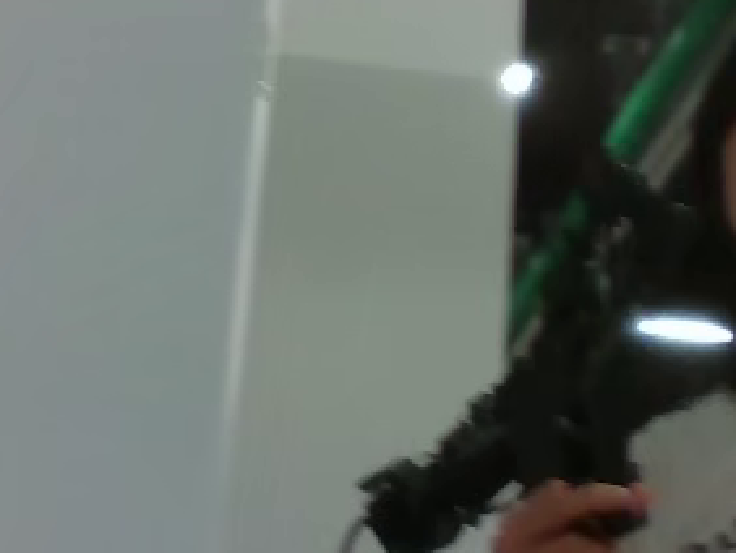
**Question:** From the camera, how far is the spot at pixel (168, 74)? Reply in plain English.
**Answer:** The spot at pixel (168, 74) sits about 0.90 m away.

**Question:** From the camera, how far is the spot at pixel (298, 103)? Reply in plain English.
**Answer:** The spot at pixel (298, 103) sits about 2.13 m away.

**Question:** From the camera, how far is the spot at pixel (137, 92)? Reply in plain English.
**Answer:** The spot at pixel (137, 92) sits about 0.89 m away.

**Question:** From the camera, how far is the spot at pixel (348, 520)? Reply in plain English.
**Answer:** The spot at pixel (348, 520) sits about 1.96 m away.

**Question:** From the camera, how far is the spot at pixel (726, 3)? Reply in plain English.
**Answer:** The spot at pixel (726, 3) sits about 4.20 m away.

**Question:** From the camera, how far is the spot at pixel (173, 530)? Reply in plain English.
**Answer:** The spot at pixel (173, 530) sits about 0.80 m away.

**Question:** Is the spot at pixel (494, 6) less than 1 m out from the lens?
**Answer:** No

**Question:** Estimate the distance that separates the spot at pixel (168, 74) and the spot at pixel (494, 6). Reply in plain English.
**Answer:** ~1.37 m

